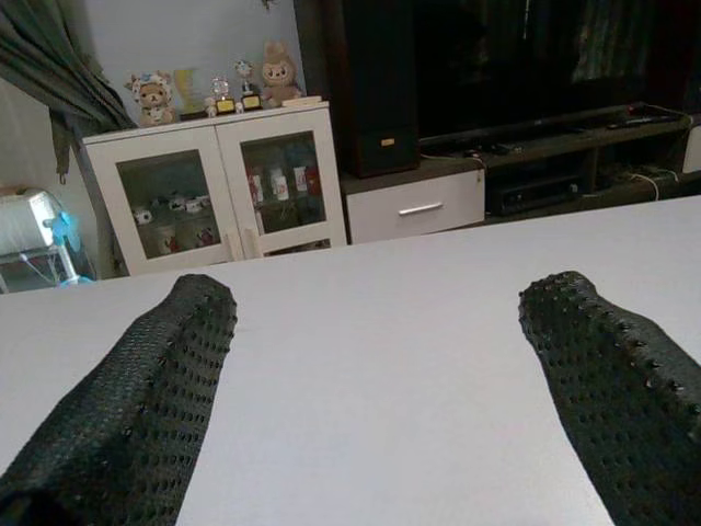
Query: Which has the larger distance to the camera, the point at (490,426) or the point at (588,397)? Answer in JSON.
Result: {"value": "point at (490,426)"}
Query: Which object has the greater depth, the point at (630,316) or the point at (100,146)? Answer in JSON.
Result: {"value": "point at (100,146)"}
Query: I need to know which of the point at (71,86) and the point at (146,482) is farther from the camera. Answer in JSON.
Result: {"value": "point at (71,86)"}
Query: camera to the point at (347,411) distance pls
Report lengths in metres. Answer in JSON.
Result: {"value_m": 0.33}
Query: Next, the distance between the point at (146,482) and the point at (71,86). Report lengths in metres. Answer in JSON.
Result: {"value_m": 1.51}
